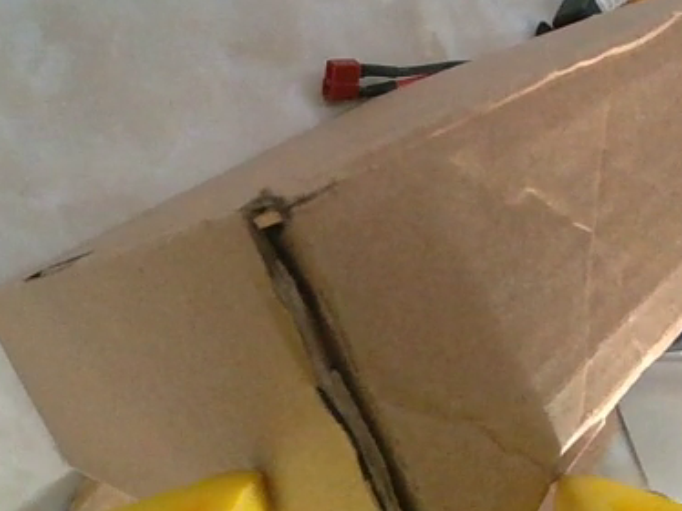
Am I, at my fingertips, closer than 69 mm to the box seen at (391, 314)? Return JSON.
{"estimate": true}

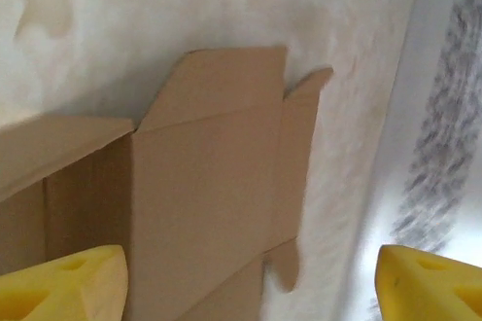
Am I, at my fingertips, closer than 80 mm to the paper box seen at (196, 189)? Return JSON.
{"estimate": false}

